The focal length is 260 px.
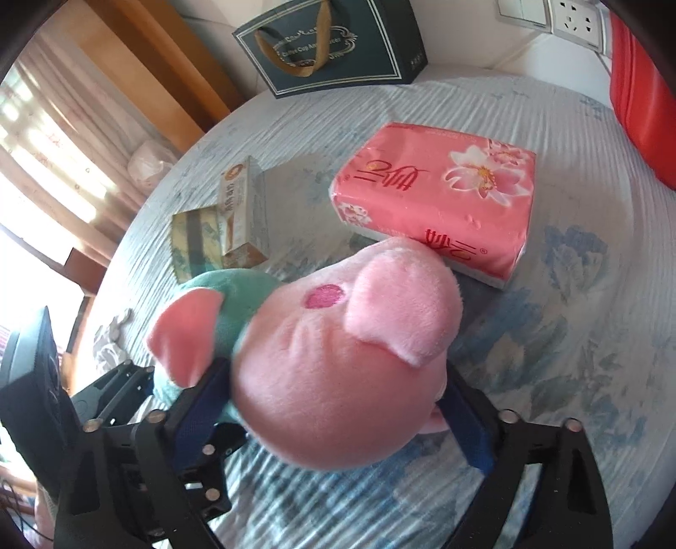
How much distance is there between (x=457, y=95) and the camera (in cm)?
23.4

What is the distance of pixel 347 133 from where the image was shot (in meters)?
0.264

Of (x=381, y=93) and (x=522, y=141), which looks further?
(x=381, y=93)

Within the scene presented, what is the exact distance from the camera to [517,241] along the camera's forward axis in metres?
0.099

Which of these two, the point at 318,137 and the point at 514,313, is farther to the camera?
the point at 318,137

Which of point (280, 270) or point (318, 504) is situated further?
point (280, 270)

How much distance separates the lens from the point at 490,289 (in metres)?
0.148

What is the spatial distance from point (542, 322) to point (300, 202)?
0.745 feet

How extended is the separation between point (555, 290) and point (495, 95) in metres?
0.273

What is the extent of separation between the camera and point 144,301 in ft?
0.972

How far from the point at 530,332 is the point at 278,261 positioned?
0.662 ft

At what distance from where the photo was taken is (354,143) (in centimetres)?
25.0

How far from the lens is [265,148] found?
316 mm

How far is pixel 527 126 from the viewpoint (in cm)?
18.0

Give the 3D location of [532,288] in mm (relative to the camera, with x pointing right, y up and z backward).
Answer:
(133, 2, -137)

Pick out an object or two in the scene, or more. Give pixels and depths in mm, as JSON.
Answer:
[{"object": "tissue pack", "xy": [440, 199], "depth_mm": 121}]

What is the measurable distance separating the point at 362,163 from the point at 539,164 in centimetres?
17.6

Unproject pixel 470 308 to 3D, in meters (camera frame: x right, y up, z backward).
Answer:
(0.087, -0.011, -0.150)
